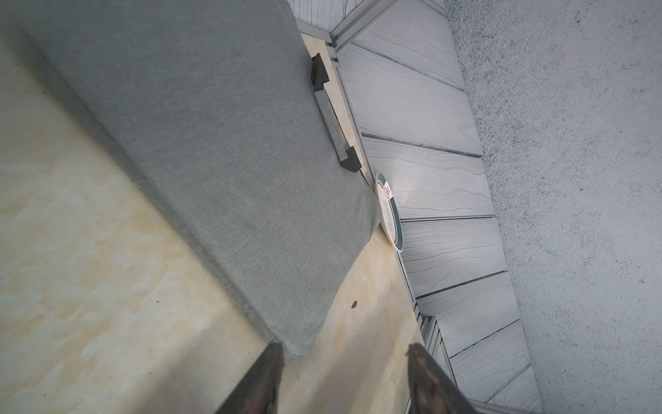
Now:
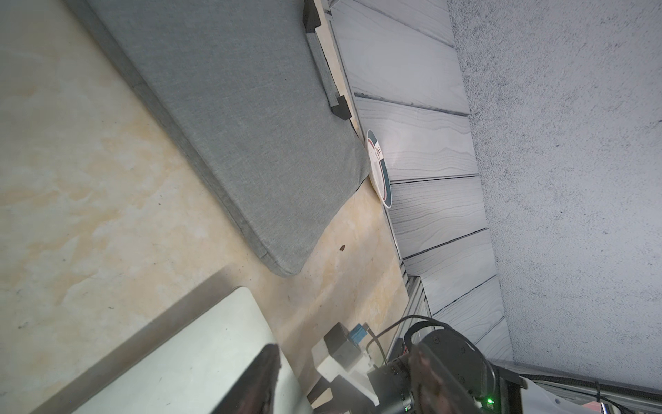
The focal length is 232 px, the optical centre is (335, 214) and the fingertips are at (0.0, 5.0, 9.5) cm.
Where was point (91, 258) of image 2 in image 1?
[78, 384]
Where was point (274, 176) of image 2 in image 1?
[282, 250]
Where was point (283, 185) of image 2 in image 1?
[292, 258]
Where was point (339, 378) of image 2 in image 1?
out of view
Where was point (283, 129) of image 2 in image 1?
[292, 197]
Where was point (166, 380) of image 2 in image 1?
out of view
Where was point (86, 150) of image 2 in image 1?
[78, 258]
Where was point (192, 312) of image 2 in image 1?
out of view
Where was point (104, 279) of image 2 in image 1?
[91, 406]
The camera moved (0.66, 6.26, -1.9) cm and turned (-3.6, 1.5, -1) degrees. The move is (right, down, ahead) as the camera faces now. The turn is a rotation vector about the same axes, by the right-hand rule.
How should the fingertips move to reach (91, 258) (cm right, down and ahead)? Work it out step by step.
In image 1: (78, 384)
Lens distortion: small
Without the rotation = (78, 384) rotated by (3.6, -1.5, 1) degrees = (73, 363)
Shift in y = 363 - 258 = 105 px
Pixels from centre = 363 - 214 = 149 px
Depth = (focal length * move down - pixels from centre * move ahead) / shift = (232 * 6.26 - 149 * (-1.9)) / 105 = (1452.32 - (-283.1)) / 105 = 1735.42 / 105 = 16.5 cm
Right of the camera ~ -17.5 cm
Down from the camera ~ 2.9 cm
From the fingertips = (right, down, depth) - fingertips = (-17.5, 2.9, 16.5) - (0.0, 5.0, 9.5) = (-17.5, -2.1, 7.0) cm
Between the fingers? no
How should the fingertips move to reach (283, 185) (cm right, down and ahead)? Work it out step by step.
In image 1: (292, 258)
Lens distortion: small, but non-square pixels can throw off triangulation
Depth by eye ~ 28.6 cm
Right of the camera ~ -6.4 cm
Down from the camera ~ -3.3 cm
From the fingertips = (right, down, depth) - fingertips = (-6.4, -3.3, 28.6) - (0.0, 5.0, 9.5) = (-6.4, -8.3, 19.1) cm
Between the fingers? no
